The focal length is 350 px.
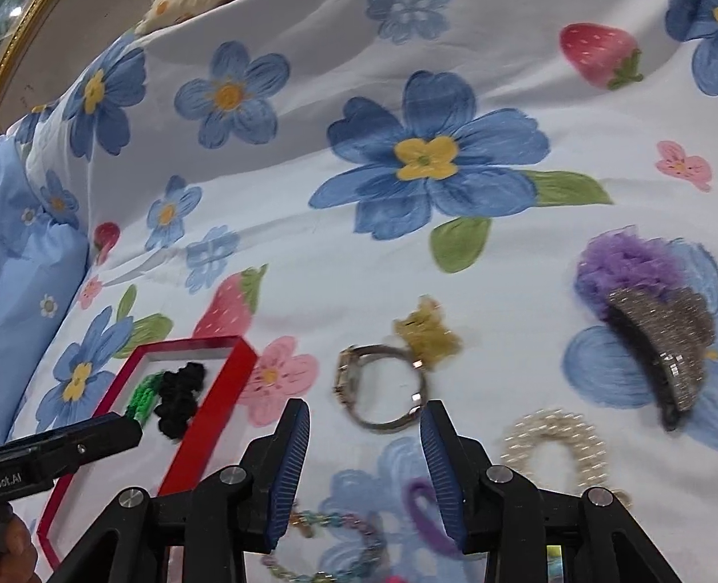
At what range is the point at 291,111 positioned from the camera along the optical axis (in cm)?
43.2

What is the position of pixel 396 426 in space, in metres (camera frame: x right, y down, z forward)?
(0.023, 0.080, 0.199)

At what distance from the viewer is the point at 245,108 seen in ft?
1.432

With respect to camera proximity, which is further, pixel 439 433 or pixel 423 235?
pixel 423 235

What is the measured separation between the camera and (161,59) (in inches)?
15.43

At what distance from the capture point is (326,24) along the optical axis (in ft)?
1.209

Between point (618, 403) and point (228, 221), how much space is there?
1.618ft

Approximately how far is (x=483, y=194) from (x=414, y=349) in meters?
0.187

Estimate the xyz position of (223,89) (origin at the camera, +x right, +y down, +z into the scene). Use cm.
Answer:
(-19.4, -29.6, 42.3)

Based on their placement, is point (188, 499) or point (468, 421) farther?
point (468, 421)

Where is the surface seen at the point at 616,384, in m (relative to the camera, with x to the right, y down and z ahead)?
(0.149, 0.051, 0.158)

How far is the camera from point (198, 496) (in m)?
0.064

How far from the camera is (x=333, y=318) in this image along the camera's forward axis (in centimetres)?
28.6

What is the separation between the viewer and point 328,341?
271mm

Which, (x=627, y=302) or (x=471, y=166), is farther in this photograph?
(x=471, y=166)

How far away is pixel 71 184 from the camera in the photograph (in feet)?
1.825

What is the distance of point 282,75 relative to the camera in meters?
0.412

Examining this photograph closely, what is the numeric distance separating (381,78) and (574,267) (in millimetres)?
335

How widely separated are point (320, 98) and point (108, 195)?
47.3 centimetres

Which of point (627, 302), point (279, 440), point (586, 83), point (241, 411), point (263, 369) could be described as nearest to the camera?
point (279, 440)

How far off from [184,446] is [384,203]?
0.295 meters

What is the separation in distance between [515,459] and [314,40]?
50.2cm

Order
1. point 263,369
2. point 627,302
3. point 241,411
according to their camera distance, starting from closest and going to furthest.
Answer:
point 627,302, point 241,411, point 263,369
